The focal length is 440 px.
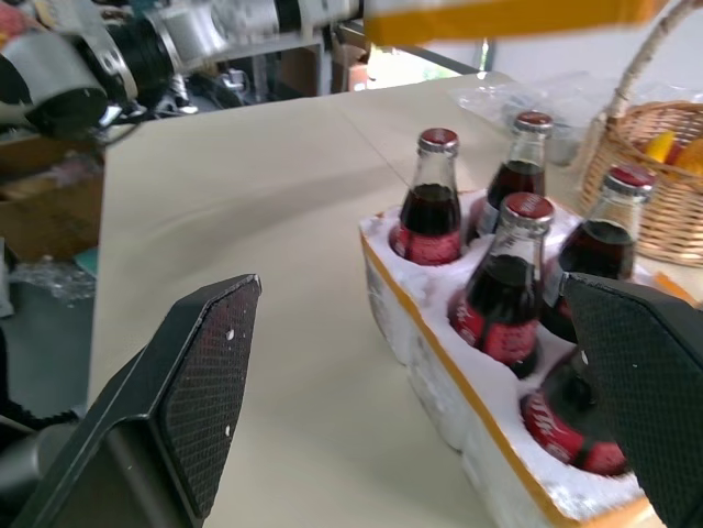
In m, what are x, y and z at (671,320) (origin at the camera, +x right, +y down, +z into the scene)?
(0.053, 0.009, 0.070)

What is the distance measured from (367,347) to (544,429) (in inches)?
7.66

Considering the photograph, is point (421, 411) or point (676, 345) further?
point (421, 411)

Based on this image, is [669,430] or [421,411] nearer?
[669,430]

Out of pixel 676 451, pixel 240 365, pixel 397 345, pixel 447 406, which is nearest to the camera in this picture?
pixel 676 451

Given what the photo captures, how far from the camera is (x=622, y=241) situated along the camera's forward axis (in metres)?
0.254

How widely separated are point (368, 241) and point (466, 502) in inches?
7.58

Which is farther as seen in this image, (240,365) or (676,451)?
(240,365)

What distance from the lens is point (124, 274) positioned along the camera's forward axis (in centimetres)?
47.1

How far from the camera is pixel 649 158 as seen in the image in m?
0.419

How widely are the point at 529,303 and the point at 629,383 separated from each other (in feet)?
0.537

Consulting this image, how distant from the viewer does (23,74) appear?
0.296 meters

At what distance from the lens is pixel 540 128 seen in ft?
1.011

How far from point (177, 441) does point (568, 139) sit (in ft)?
2.085

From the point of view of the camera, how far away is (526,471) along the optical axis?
0.204 meters

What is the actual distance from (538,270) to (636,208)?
71 mm

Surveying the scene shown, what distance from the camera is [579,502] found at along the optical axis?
7.48 inches

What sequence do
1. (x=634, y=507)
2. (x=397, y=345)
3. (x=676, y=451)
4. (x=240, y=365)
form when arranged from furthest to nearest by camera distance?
1. (x=397, y=345)
2. (x=634, y=507)
3. (x=240, y=365)
4. (x=676, y=451)

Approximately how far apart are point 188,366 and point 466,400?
0.706ft

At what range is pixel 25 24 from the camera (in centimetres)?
113.1

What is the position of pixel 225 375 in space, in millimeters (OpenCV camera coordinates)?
(-22, 21, 79)

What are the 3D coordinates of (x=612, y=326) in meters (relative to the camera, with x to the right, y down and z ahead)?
(0.052, 0.012, 0.083)

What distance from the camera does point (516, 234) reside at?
22.3 cm
